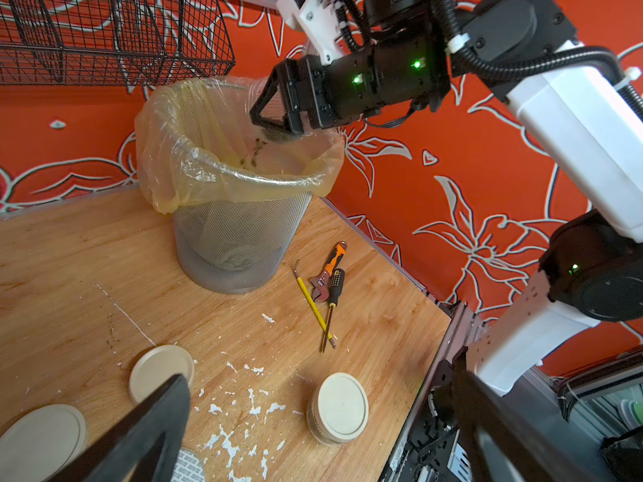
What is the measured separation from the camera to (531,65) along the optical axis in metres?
0.213

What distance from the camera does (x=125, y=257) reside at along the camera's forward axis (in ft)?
1.635

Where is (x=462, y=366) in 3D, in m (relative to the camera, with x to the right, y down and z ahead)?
(0.258, 0.215, 0.504)

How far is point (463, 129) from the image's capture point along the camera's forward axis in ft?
2.037

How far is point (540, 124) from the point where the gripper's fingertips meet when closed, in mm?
269

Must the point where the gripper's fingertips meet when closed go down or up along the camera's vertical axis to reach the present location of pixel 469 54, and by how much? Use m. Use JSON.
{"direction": "up", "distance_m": 0.194}

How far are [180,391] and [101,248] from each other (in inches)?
21.11

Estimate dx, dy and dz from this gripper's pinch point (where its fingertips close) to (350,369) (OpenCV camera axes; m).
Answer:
(0.056, 0.180, 0.425)

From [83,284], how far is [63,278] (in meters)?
0.031

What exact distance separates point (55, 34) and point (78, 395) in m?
0.445

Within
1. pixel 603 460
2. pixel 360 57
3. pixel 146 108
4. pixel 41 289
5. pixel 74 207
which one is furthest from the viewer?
pixel 603 460

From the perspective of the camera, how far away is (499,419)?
0.240ft

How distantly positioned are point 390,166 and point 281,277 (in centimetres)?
42.4

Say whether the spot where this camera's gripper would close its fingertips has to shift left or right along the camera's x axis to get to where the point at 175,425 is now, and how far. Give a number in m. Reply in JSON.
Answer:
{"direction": "left", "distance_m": 0.047}

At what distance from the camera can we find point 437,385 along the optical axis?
0.565 meters

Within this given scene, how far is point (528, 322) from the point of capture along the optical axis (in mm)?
363

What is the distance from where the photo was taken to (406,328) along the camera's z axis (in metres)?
0.636

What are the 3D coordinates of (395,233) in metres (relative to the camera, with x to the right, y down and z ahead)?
(0.227, -0.023, 0.832)

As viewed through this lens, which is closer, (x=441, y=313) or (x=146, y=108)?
(x=146, y=108)

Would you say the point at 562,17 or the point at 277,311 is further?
the point at 277,311

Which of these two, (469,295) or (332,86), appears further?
(469,295)

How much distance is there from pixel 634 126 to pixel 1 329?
72.9 cm

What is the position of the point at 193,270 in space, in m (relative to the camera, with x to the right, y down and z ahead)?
(-0.240, 0.051, 0.506)

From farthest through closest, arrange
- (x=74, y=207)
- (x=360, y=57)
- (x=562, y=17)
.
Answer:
(x=74, y=207) → (x=360, y=57) → (x=562, y=17)

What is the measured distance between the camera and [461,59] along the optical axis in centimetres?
22.6

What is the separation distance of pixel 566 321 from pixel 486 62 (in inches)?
12.21

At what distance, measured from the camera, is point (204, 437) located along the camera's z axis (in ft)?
1.241
